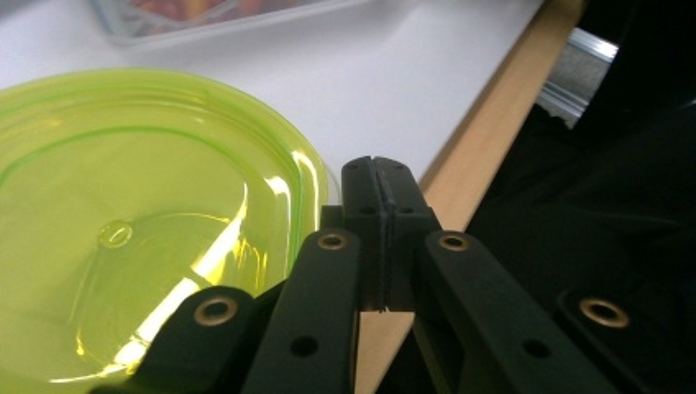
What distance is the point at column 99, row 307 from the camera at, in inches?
4.7
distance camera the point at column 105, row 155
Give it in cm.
15.9
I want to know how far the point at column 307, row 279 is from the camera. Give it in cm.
6.7
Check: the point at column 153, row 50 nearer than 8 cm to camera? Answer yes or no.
No
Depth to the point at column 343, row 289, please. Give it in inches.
2.5
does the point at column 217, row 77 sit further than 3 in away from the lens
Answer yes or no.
Yes
